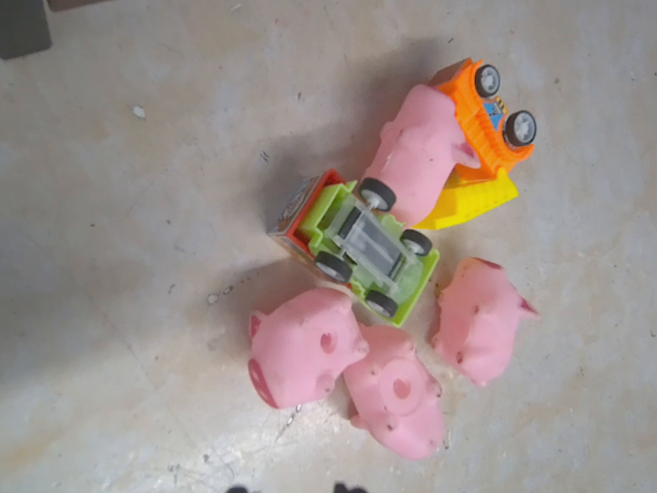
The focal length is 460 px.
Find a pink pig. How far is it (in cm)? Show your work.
Location: (481, 304)
Edge pixels: (450, 364), (507, 278)
Apparent size = √((507 - 450)² + (364 - 278)²) = 103 px
True size ≈ 3.9 cm
Depth = focal length × true size / apparent size = 460 × 3.9 / 103 = 17.4 cm
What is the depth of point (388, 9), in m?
0.186
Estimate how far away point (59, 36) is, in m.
0.140
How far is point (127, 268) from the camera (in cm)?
15.0
